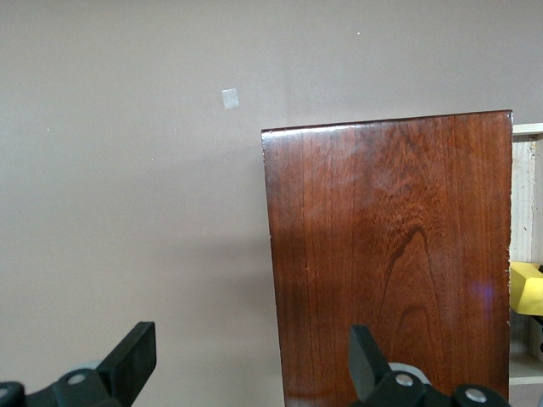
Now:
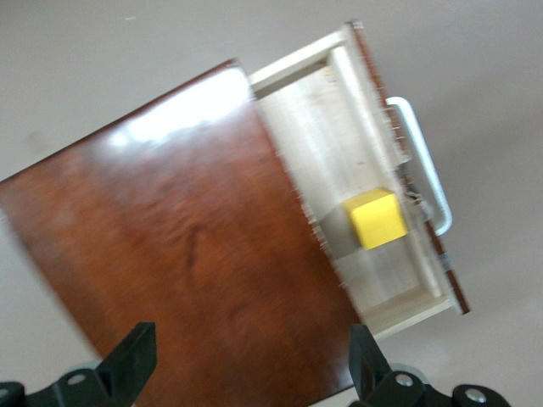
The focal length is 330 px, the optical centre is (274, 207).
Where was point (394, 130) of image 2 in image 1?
out of view
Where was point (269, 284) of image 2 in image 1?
[450, 298]
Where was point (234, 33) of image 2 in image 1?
[437, 76]
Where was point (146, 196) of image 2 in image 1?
[391, 186]
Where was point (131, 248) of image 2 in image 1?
[356, 223]
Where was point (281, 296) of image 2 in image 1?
[454, 312]
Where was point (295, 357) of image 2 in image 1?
[439, 369]
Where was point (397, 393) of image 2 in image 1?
on the gripper
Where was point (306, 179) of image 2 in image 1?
hidden
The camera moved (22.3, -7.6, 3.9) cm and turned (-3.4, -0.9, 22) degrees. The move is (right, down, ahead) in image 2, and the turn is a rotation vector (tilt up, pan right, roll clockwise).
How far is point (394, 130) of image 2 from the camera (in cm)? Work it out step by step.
Match in image 1: out of view, so can't triangulate
Depth ≈ 31.7 cm
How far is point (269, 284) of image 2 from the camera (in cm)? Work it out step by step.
Match in image 1: (450, 298)
Lens distortion: small
Without the rotation = (450, 298) rotated by (3.4, 0.9, -22) degrees = (473, 205)
Parallax in x = 473 - 269 = 204 px
Pixels from centre = 473 - 274 = 199 px
Depth = (focal length × move right - pixels from centre × move ahead) / parallax = (330 × 22.3 - 199 × 3.9) / 204 = (7359 - 776.1) / 204 = 6582.9 / 204 = 32.3 cm
